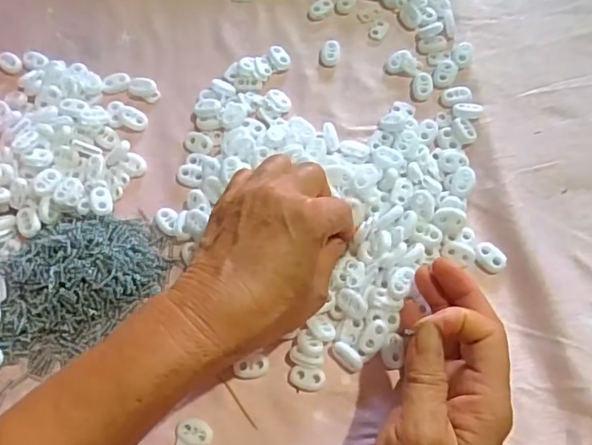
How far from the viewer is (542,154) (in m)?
0.392

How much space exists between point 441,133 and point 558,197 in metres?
0.094

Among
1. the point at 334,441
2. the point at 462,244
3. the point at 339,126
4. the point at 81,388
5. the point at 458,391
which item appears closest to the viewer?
the point at 81,388

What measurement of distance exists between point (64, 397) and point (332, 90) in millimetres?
292

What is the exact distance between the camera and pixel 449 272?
0.320 metres

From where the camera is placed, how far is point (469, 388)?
276 millimetres

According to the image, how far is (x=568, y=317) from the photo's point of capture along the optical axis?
345 mm

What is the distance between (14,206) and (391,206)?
0.875 ft

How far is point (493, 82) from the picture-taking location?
41.8cm

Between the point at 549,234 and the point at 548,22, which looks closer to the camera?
the point at 549,234

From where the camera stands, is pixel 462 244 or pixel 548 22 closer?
pixel 462 244

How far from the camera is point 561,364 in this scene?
1.092ft

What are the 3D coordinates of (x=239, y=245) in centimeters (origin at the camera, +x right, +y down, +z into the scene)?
(-3.0, 1.2, 28.7)

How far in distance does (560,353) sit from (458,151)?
0.501 ft

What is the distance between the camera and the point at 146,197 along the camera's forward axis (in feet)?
1.277

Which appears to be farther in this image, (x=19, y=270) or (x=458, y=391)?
(x=19, y=270)

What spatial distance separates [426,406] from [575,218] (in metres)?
0.195

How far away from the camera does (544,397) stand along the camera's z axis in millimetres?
329

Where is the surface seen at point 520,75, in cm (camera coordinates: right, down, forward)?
(17.6, -11.5, 42.0)

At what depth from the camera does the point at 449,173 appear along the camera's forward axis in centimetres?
38.5

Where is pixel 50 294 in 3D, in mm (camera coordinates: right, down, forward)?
(-159, 47, 344)

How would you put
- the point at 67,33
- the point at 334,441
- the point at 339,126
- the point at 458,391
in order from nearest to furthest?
the point at 458,391 → the point at 334,441 → the point at 339,126 → the point at 67,33

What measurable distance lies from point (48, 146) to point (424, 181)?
274 mm
